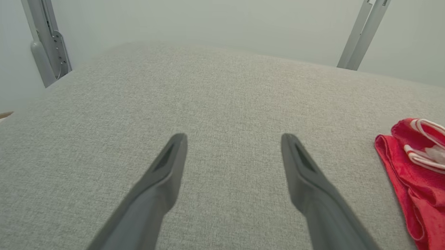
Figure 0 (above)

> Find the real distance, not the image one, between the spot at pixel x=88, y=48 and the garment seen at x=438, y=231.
roughly 1005 millimeters
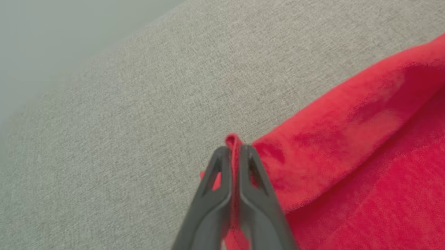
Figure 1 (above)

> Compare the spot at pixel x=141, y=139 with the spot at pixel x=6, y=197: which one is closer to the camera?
The spot at pixel x=141, y=139 is in front.
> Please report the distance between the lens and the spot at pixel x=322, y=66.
It's roughly 187 millimeters from the lens.
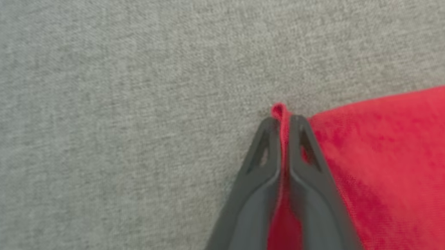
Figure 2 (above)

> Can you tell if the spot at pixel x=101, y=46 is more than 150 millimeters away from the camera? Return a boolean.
False
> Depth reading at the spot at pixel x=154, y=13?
It's about 111 millimeters away.
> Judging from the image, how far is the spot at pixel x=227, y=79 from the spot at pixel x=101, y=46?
Just about 46 millimeters.
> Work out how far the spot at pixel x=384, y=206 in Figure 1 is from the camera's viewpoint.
Around 129 millimeters.
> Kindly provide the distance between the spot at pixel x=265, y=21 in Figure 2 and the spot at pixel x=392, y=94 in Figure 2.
About 47 millimeters apart.
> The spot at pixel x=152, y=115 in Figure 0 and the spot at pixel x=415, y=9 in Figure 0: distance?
827 millimeters or so.
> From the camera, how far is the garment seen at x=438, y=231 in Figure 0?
The garment seen at x=438, y=231 in Figure 0 sits about 183 millimeters away.
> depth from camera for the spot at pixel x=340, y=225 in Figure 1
The spot at pixel x=340, y=225 in Figure 1 sits about 132 millimeters away.
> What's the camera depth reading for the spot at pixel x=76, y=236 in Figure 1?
Roughly 187 millimeters from the viewpoint.
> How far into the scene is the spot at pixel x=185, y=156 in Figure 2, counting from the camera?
Around 99 millimeters.
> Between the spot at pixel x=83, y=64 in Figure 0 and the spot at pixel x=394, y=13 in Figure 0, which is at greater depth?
That's the spot at pixel x=394, y=13 in Figure 0.
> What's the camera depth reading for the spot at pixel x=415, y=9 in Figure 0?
The depth is 664 millimeters.
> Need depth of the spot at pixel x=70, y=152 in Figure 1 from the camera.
242 millimeters, roughly.
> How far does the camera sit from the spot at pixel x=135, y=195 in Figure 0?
Around 71 millimeters.
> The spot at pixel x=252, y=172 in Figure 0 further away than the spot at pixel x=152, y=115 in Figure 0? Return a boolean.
False
